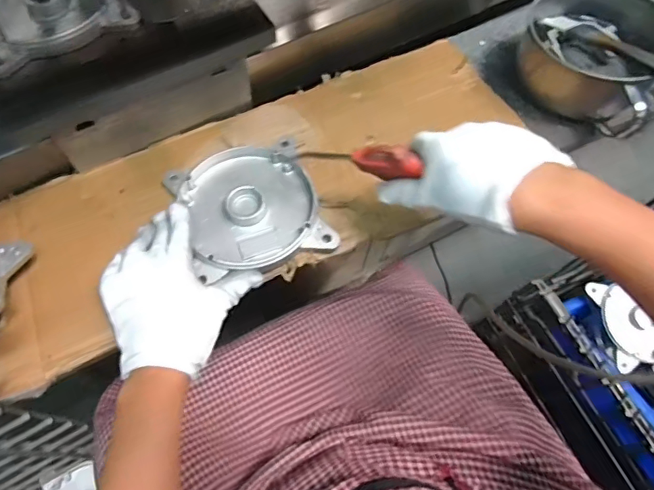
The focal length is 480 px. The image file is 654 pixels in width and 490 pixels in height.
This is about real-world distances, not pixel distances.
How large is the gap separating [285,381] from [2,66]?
1.538 feet

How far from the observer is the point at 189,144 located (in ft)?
1.742

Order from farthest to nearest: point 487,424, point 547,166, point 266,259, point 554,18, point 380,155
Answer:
point 554,18 > point 487,424 > point 266,259 > point 380,155 > point 547,166

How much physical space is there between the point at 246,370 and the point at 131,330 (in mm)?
249

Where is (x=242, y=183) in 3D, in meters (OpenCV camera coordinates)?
(-0.090, -0.065, 0.496)

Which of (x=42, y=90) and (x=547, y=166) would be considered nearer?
(x=547, y=166)

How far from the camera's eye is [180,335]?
1.342 feet

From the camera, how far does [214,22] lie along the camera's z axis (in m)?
0.466

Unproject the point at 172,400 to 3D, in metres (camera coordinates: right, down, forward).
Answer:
(-0.122, 0.122, 0.373)

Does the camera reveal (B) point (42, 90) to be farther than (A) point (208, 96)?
No

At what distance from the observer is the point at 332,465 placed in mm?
473

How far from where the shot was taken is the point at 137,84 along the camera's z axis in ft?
1.512

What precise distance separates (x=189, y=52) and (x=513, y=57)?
1.290 ft

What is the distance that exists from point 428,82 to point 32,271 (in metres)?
0.480

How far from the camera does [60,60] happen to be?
430mm

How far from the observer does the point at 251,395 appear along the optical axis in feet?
2.014

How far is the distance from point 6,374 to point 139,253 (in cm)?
15.5

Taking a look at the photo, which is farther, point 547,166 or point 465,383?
point 465,383

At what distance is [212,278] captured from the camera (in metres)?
0.447

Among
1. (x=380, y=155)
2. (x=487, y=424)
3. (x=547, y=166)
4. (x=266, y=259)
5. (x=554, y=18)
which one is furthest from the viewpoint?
(x=554, y=18)

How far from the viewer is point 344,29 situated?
60.3cm

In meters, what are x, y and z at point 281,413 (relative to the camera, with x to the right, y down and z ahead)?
(-0.058, 0.207, 0.599)

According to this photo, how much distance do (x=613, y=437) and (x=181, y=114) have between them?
2.705 ft
